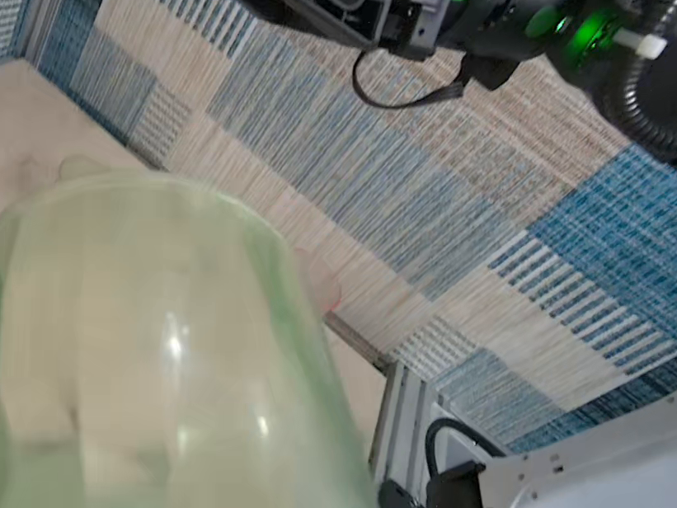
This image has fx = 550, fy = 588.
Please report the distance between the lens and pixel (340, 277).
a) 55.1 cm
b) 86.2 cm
b

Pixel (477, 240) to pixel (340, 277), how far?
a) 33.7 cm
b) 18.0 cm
b

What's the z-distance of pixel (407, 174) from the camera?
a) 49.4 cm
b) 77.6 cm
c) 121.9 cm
b

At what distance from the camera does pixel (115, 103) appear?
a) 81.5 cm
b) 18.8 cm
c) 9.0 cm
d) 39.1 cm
a

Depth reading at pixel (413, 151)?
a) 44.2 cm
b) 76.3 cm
b

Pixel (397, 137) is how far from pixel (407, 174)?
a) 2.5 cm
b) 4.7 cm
b

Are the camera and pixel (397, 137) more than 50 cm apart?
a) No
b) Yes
b

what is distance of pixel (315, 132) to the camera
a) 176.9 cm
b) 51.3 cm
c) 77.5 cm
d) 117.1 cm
c

